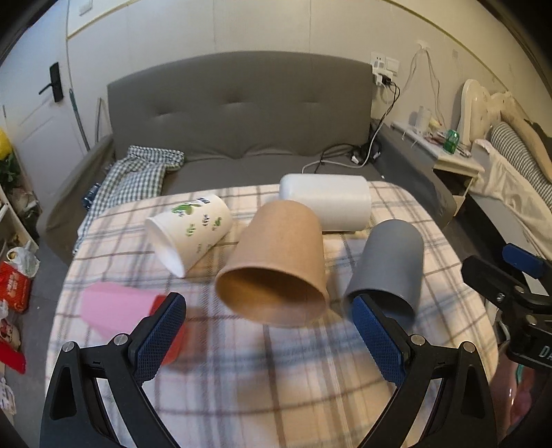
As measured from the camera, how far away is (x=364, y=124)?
0.76 metres

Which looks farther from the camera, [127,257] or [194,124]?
[194,124]

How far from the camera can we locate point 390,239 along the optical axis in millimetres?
174

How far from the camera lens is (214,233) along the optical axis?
0.22 m

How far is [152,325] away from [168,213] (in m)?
0.14

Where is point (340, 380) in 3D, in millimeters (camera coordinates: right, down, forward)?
(62, 125, 145)

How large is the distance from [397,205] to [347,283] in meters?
0.19

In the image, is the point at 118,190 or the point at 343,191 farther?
the point at 118,190

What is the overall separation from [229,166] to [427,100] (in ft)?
3.78

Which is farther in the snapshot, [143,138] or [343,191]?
[143,138]

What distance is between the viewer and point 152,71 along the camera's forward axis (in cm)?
55.5

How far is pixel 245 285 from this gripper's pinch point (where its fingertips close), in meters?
0.07

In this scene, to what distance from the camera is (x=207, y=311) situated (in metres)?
0.19

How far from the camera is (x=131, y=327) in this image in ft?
0.39

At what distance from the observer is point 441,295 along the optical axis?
193 mm

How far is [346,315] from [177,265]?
0.18 meters

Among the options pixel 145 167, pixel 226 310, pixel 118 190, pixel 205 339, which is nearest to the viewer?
pixel 205 339

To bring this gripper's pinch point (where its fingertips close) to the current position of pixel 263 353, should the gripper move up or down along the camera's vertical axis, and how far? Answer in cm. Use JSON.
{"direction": "down", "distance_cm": 6.7}

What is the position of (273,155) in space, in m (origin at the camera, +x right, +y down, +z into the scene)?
(0.021, -0.330, 0.830)

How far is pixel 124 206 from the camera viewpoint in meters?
0.30

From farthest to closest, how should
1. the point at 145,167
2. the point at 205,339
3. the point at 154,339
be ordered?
the point at 145,167 > the point at 205,339 > the point at 154,339

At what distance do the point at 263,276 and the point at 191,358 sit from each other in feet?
0.35

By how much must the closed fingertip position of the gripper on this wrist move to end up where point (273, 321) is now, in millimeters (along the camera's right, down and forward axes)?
(5, 44, 54)

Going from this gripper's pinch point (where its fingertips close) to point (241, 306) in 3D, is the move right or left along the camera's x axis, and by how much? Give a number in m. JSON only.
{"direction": "left", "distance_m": 0.024}

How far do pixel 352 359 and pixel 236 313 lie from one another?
4.65 inches

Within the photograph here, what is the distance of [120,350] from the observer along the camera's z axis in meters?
0.06

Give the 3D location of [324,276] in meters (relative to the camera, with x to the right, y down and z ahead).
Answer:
(0.041, 0.030, 0.151)
